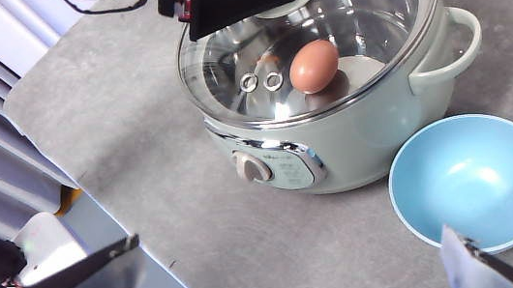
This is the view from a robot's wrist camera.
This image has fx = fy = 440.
To reach the egg, does the gripper need to move down or up in the image?

up

Locate the lid first; is the knob on its left or right side in the image?

left

In this photo, is the gripper on the left or the right side of the egg?

left

In the wrist camera image, which vertical direction is the lid from the egg? Reply with down or up.

up

